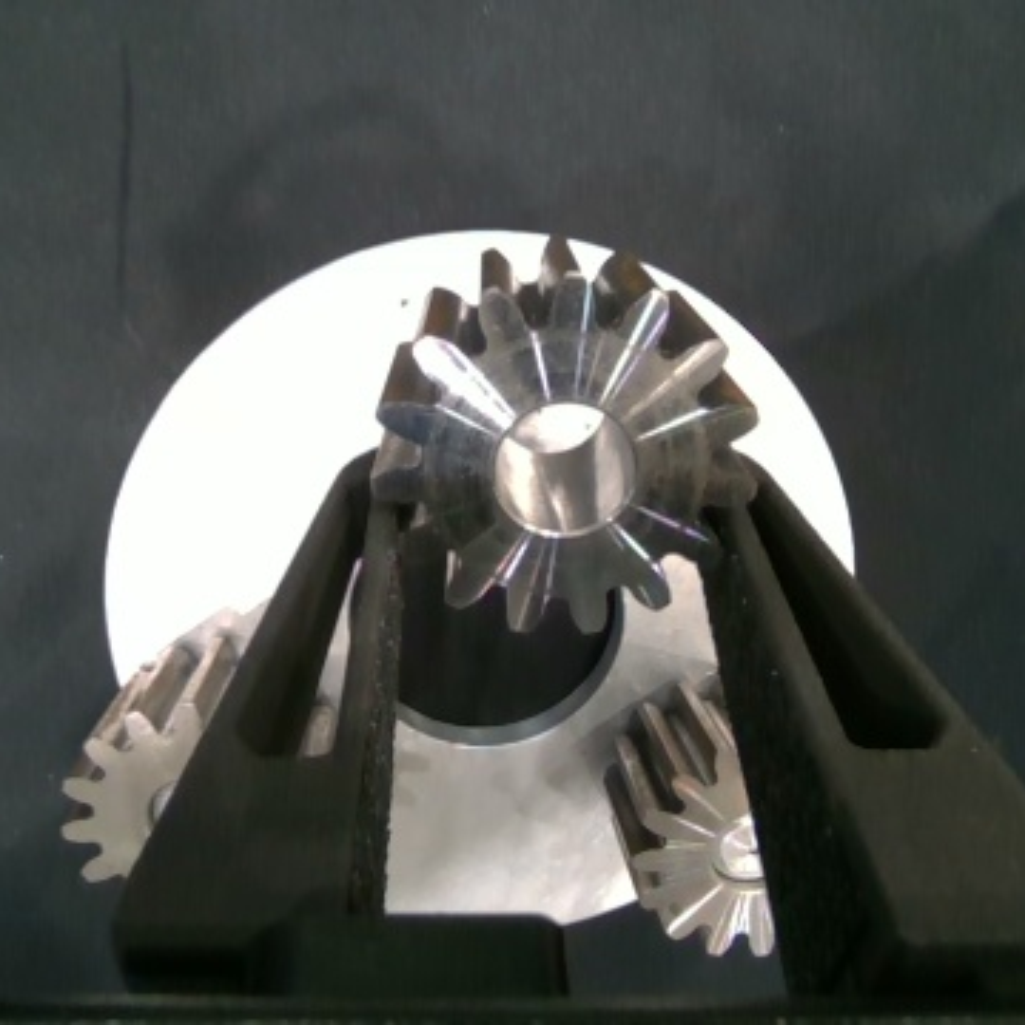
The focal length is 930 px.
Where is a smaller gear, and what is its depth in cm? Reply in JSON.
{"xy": [679, 778], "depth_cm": 15.3}
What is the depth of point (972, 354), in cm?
16.8
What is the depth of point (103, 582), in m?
0.17
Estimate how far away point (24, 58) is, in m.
0.15
